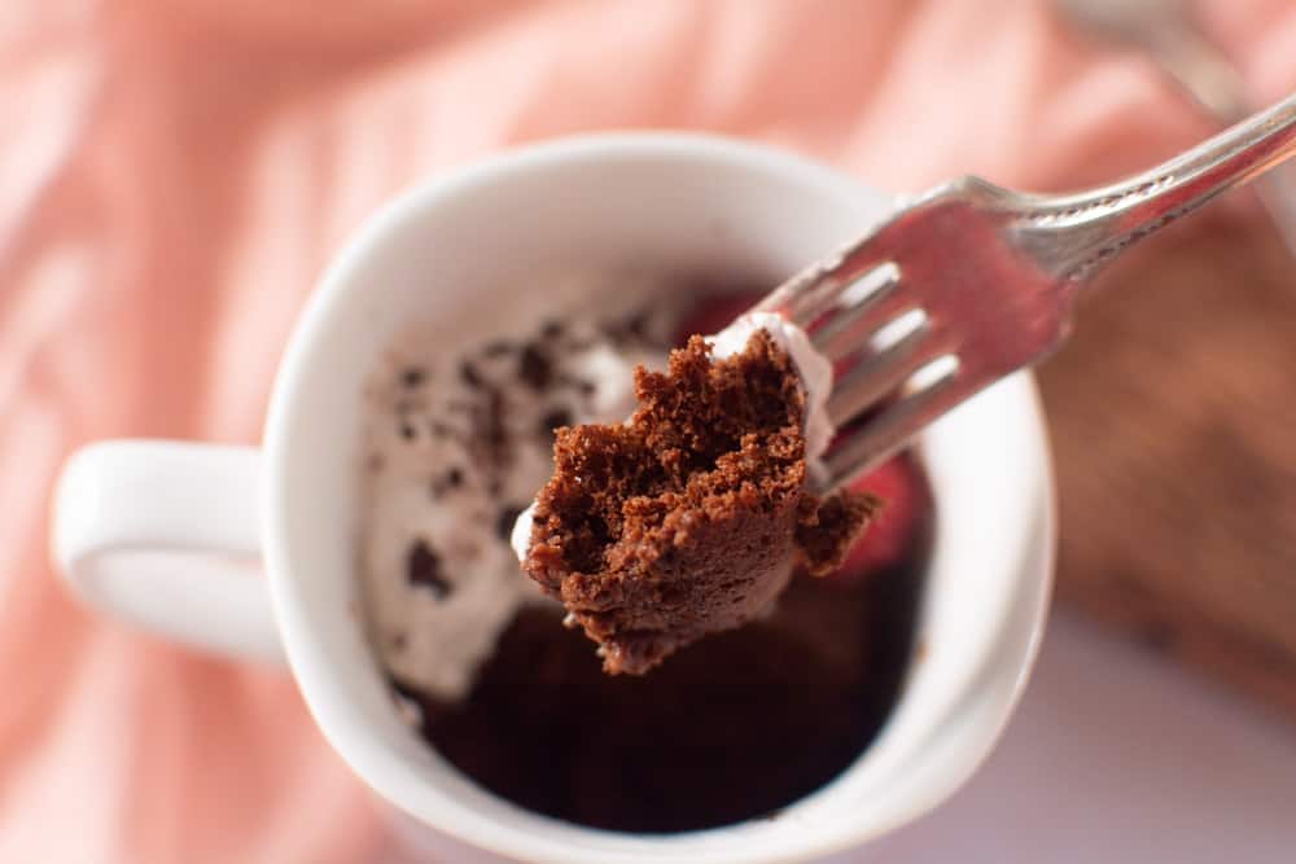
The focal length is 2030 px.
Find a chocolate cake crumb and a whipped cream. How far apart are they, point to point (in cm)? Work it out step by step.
Chocolate cake crumb: pixel (688, 508), depth ≈ 19.5 cm
Whipped cream: pixel (481, 460), depth ≈ 24.9 cm
Offset in the image plane ≈ 2.5 cm
Depth offset = 24.9 - 19.5 = 5.4 cm
Total distance = sqrt(offset in the image plane^2 + depth offset^2) = sqrt(2.5^2 + 5.4^2) = 6.0 cm
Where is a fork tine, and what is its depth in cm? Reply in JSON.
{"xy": [889, 429], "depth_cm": 22.1}
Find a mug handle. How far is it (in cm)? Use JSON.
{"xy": [169, 542], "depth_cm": 22.3}
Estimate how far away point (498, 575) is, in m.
0.244
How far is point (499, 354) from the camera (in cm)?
25.5
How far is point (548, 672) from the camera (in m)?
0.244
